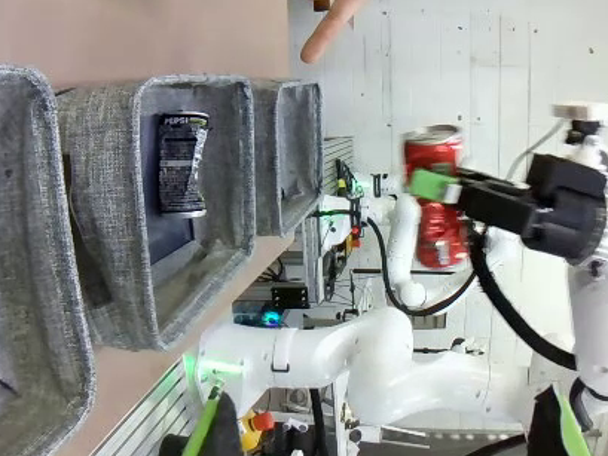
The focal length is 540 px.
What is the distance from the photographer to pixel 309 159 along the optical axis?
3.299 feet

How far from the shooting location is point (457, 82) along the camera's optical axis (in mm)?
3115

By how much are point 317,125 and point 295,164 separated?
0.08m

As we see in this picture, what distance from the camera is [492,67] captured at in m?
3.05

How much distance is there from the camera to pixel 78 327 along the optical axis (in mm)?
323

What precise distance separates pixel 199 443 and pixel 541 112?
11.011ft

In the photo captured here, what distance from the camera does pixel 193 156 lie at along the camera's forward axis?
56.4 centimetres

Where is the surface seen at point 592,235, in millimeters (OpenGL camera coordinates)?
(252, -4, -426)

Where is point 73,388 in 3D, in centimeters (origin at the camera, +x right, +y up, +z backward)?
(-15.7, -10.5, -33.0)

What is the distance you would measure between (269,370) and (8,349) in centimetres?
66.2

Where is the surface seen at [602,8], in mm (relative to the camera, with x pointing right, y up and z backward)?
(1806, 1406, -2788)

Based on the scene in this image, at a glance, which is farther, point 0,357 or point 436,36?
point 436,36

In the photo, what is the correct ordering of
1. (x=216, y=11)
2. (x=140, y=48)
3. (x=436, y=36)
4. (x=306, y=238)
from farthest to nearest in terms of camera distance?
(x=436, y=36) → (x=306, y=238) → (x=216, y=11) → (x=140, y=48)

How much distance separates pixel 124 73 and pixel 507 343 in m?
3.33

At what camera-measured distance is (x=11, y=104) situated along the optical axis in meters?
0.29

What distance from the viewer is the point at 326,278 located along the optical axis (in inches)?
82.56

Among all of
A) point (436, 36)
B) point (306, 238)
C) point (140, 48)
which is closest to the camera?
point (140, 48)

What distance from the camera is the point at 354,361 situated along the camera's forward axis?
91.2 cm

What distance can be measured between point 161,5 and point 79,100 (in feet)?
0.78

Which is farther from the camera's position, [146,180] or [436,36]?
[436,36]

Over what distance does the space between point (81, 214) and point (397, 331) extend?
2.193 feet

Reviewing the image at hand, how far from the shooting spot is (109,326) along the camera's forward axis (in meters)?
0.42

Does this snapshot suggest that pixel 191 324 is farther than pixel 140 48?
No
